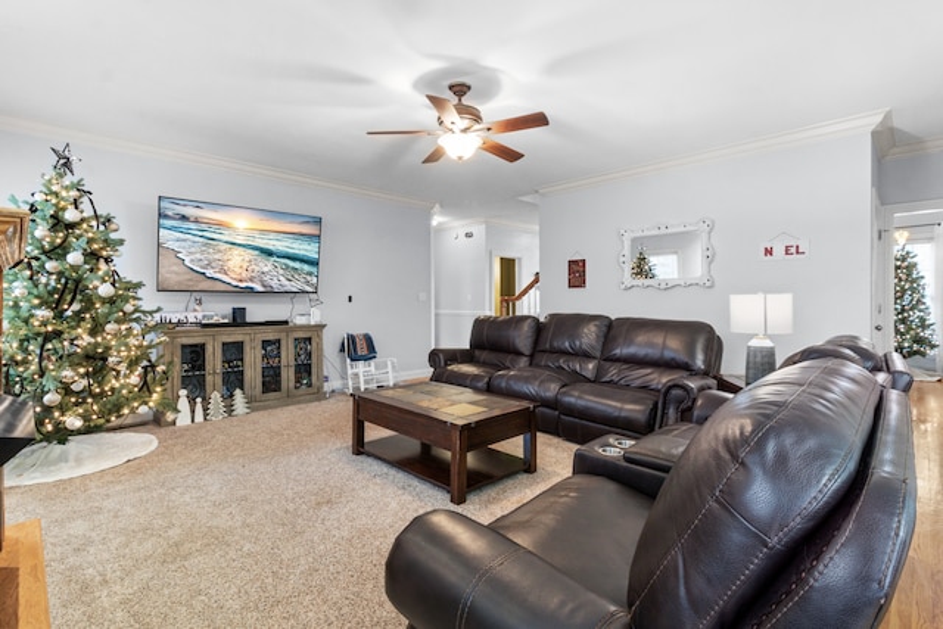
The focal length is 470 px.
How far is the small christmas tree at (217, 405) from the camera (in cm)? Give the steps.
Edge pixels: (215, 390), (215, 420)
Real size ~ 27.9 cm
Apparent size = 420 - 390 = 30 px
Depth = focal length * real size / apparent size = 470 * 27.9 / 30 = 437.1 cm
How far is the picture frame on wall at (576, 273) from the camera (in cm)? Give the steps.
Edge pixels: (577, 258), (577, 289)
Real size ~ 36.1 cm
Apparent size = 289 - 258 = 31 px
Depth = focal length * real size / apparent size = 470 * 36.1 / 31 = 547.3 cm
